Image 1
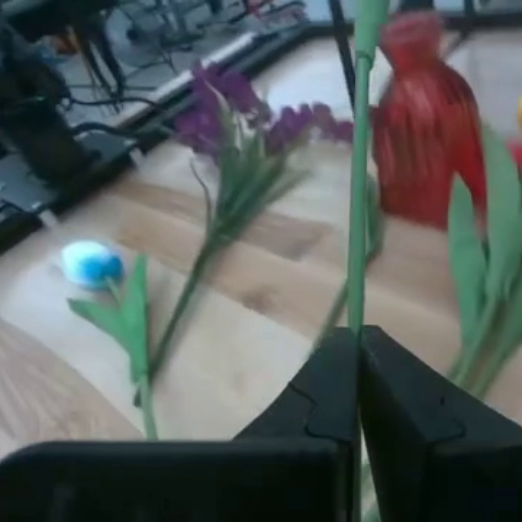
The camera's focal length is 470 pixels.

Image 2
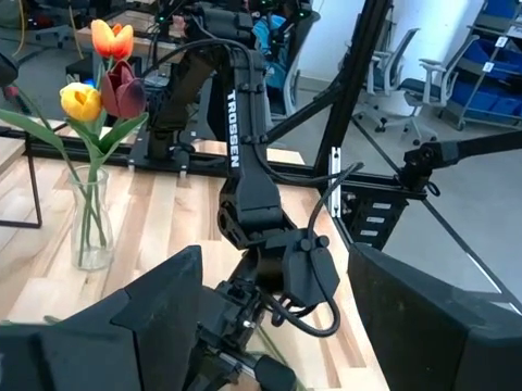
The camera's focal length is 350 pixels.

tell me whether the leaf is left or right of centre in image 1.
right
